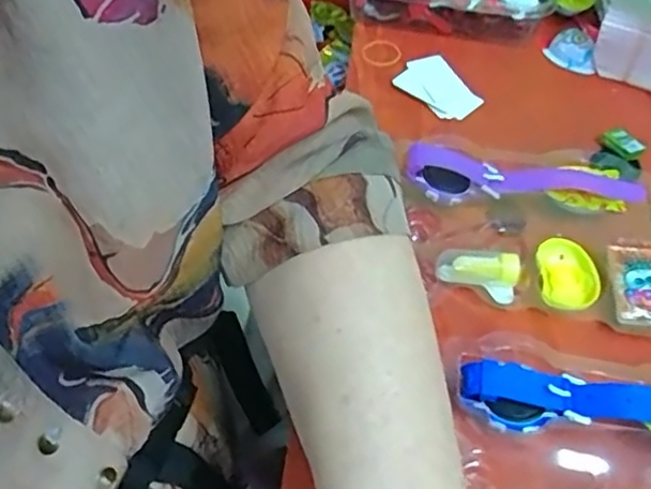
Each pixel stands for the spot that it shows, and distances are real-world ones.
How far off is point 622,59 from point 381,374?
0.370 m

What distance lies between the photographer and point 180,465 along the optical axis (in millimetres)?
365

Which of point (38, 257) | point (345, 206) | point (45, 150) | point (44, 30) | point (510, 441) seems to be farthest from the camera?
point (510, 441)

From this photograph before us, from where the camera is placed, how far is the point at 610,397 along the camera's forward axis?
1.069 ft

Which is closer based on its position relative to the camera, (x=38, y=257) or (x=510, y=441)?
(x=38, y=257)

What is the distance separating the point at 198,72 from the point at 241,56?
0.79 inches

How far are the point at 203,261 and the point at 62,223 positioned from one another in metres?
0.063

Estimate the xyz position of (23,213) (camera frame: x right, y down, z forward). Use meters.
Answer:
(-0.105, -0.011, 0.218)

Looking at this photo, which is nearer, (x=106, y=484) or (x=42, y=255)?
(x=42, y=255)

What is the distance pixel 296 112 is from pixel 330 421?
0.120m

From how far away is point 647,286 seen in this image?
1.224 feet

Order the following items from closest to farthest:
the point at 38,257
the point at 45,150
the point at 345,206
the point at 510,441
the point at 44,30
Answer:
the point at 44,30
the point at 45,150
the point at 38,257
the point at 345,206
the point at 510,441

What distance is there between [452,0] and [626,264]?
262mm

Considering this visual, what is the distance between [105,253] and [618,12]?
42.1 cm

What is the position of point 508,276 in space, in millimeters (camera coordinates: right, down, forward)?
(106, 18, 381)

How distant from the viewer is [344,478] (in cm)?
22.4

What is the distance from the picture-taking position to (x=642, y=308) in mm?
367

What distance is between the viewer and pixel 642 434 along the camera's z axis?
0.329 m

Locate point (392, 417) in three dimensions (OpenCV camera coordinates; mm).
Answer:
(24, 62, 233)

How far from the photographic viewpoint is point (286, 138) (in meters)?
0.257

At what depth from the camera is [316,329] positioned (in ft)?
0.819

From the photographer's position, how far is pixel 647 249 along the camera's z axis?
39.2 centimetres

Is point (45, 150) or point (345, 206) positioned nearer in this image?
point (45, 150)
